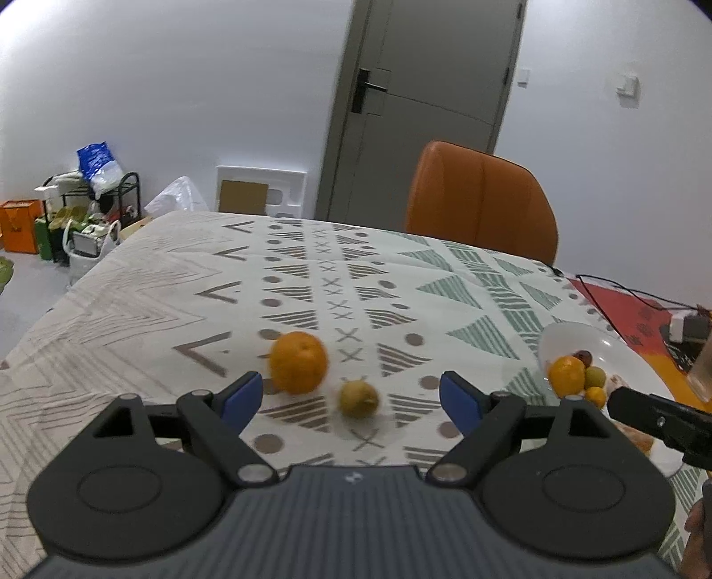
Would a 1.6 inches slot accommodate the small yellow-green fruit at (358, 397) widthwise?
Yes
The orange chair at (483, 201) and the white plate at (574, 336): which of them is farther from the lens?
orange chair
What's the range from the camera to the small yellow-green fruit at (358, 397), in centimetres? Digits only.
20.0
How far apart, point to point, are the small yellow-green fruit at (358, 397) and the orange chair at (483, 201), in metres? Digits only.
0.729
